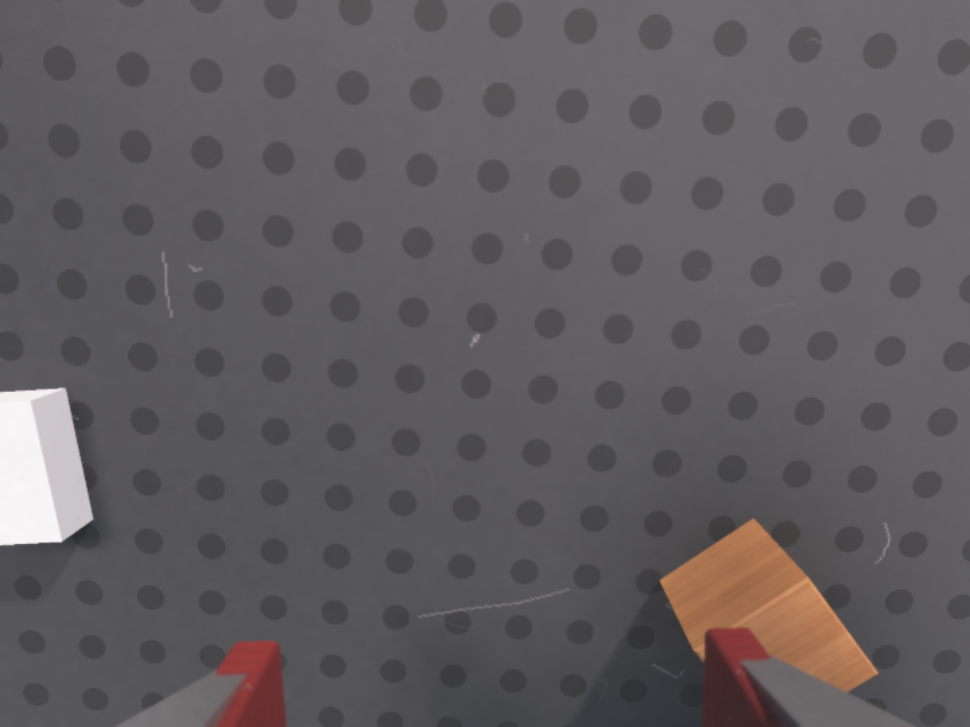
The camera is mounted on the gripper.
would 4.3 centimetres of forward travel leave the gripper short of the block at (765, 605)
no
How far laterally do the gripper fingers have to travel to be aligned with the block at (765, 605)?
5.4 centimetres to the right
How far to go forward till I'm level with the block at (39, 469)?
4.6 centimetres
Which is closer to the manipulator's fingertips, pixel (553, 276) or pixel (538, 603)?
pixel (538, 603)
